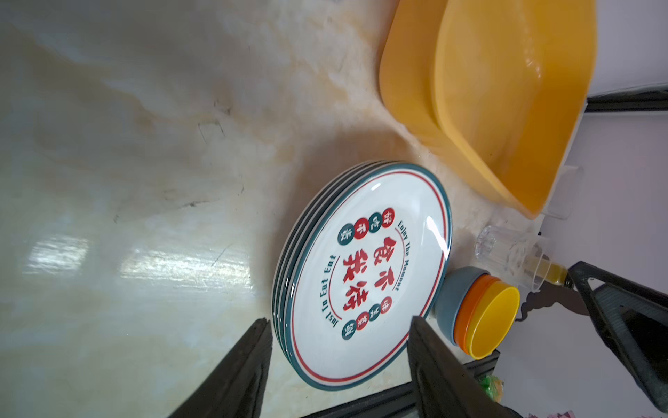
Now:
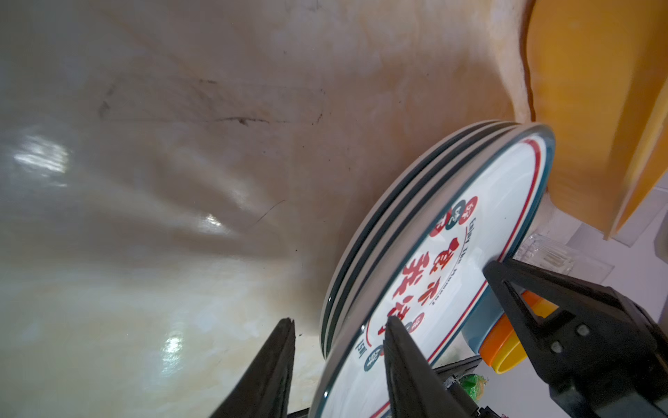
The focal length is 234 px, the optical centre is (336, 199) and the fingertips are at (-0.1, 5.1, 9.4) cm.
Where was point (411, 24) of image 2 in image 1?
[290, 123]
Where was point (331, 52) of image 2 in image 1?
[240, 154]
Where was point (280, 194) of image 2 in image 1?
[228, 240]
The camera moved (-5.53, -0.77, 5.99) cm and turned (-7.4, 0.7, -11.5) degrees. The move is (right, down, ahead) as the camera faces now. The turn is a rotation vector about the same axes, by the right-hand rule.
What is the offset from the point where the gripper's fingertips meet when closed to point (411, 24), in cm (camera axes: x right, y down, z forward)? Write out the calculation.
Match in image 1: (290, 123)
Lens distortion: small
Without the rotation = (290, 123) rotated by (7.4, -0.7, 11.5) degrees = (305, 79)
Shift in x = 305 - 411 = -106 px
Pixels from centre = 305 - 336 = -31 px
Depth = (focal length · move right - pixels from centre · move ahead) / shift = (234 · (-5.53) - (-31) · 5.99) / (-106) = (-1294.02 - (-185.69)) / (-106) = -1108.33 / (-106) = 10.5 cm
Right of the camera ≈ 3.3 cm
Down from the camera ≈ -7.4 cm
From the fingertips = (right, down, depth) - fingertips = (3.3, -7.4, 10.5) - (-0.1, 5.1, 9.4) = (3.4, -12.5, 1.1) cm
Is that point where the fingertips would close? no
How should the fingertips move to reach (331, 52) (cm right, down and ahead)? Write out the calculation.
Match in image 1: (240, 154)
Lens distortion: small
Without the rotation = (240, 154) rotated by (7.4, -0.7, 11.5) degrees = (247, 102)
Shift in x = 247 - 331 = -84 px
Pixels from centre = 247 - 336 = -89 px
Depth = (focal length · move right - pixels from centre · move ahead) / shift = (234 · (-5.53) - (-89) · 5.99) / (-84) = (-1294.02 - (-533.11)) / (-84) = -760.91 / (-84) = 9.1 cm
Right of the camera ≈ -0.2 cm
Down from the camera ≈ -5.4 cm
From the fingertips = (right, down, depth) - fingertips = (-0.2, -5.4, 9.1) - (-0.1, 5.1, 9.4) = (-0.1, -10.5, -0.3) cm
Is that point where the fingertips would close? no
